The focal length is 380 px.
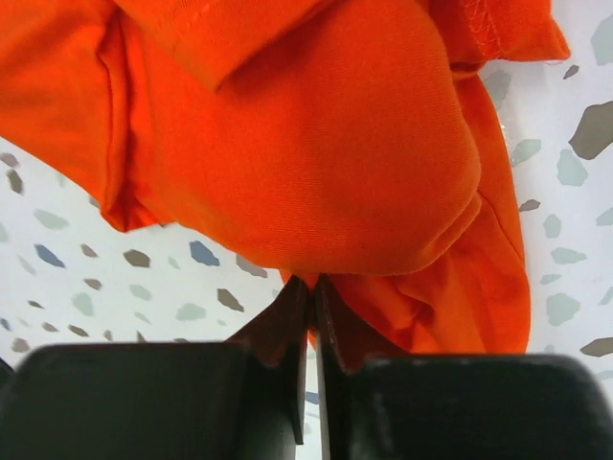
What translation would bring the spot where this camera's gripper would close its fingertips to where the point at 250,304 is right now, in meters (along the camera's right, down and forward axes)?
(-0.035, 0.021, 0.066)

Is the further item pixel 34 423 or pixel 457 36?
pixel 457 36

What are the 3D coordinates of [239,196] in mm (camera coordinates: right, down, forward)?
(-21, -11, 106)

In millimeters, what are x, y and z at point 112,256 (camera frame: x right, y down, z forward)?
(-116, 12, 216)

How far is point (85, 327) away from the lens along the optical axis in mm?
253

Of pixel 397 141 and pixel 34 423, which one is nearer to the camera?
pixel 34 423

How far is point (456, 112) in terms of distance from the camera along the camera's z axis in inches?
3.78

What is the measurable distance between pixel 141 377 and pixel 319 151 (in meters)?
0.077

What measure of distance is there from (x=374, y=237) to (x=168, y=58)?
0.079 meters

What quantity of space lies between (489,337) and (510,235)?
5.2cm

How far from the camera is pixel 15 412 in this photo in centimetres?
3.0

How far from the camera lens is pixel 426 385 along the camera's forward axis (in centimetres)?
3.2

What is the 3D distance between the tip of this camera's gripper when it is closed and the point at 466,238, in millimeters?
68

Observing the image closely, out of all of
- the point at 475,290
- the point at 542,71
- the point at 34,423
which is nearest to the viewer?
the point at 34,423

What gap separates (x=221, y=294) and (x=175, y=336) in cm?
5.4

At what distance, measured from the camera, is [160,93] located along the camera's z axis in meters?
0.113

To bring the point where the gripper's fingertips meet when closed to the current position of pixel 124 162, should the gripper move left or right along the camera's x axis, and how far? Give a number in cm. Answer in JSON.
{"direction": "left", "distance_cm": 7.6}

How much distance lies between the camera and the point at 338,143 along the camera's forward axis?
0.321 ft

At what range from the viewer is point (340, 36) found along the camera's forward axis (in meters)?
0.091

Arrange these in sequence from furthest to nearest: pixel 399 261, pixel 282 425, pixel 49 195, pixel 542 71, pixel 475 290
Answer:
pixel 49 195 → pixel 475 290 → pixel 542 71 → pixel 399 261 → pixel 282 425

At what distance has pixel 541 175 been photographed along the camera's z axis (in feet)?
0.498

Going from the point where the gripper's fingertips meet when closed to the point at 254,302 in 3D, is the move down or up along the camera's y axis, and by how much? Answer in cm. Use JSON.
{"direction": "down", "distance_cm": 2.0}

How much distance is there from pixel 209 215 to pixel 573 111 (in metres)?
0.136

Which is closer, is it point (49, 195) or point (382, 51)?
point (382, 51)

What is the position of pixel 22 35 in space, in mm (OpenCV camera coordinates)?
(-98, -67, 125)

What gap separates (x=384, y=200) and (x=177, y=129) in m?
0.064

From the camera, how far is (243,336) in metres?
0.084
